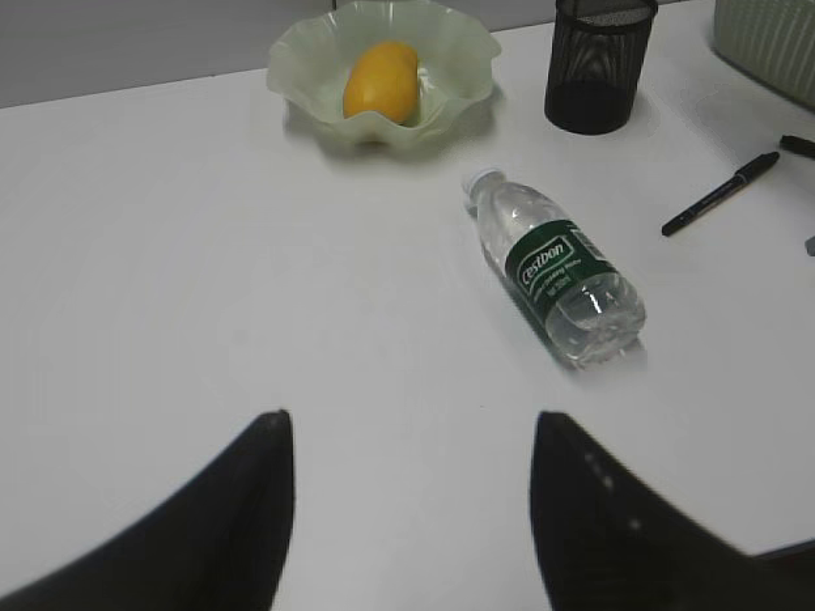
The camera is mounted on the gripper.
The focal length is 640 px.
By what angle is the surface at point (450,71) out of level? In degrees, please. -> 63 degrees
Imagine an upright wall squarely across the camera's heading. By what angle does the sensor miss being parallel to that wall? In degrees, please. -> 50 degrees
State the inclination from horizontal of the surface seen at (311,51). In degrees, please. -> 59 degrees
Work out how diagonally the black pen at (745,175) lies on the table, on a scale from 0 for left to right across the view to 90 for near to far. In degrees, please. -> 37 degrees
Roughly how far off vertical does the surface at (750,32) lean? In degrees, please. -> 8 degrees
